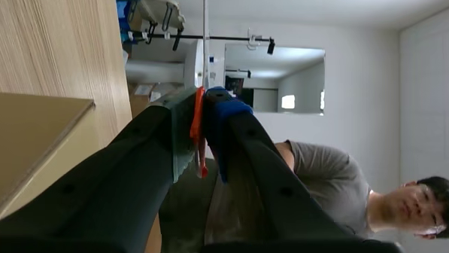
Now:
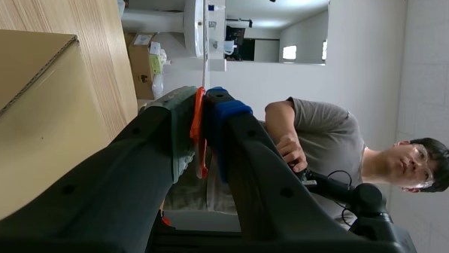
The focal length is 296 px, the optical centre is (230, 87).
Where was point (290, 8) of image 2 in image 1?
[287, 60]
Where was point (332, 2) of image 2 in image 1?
[327, 54]
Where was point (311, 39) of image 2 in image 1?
[309, 89]
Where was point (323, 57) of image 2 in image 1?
[321, 107]
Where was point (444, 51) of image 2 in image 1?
[439, 101]
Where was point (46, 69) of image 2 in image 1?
[67, 131]
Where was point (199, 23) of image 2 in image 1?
[199, 74]
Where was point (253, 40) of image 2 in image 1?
[252, 89]
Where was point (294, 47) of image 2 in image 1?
[292, 97]
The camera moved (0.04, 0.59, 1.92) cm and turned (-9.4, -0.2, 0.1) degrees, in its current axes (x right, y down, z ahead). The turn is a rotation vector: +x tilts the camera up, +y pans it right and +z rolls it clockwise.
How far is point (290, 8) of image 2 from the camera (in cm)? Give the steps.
Match in image 1: (287, 60)
Lens distortion: small
Corrected for the turn = (287, 60) rotated by (9.4, 0.2, -0.1) degrees = (290, 10)
Parallax in y = 10 - 8 = 2 px, too small to triangulate
Depth by eye ≈ 253.8 cm
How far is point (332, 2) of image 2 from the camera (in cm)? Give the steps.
Match in image 1: (327, 54)
Lens distortion: small
Corrected for the turn = (327, 54) rotated by (9.4, 0.2, -0.1) degrees = (331, 3)
Parallax in x = 331 - 332 = -1 px, too small to triangulate
Depth by eye ≈ 239.4 cm
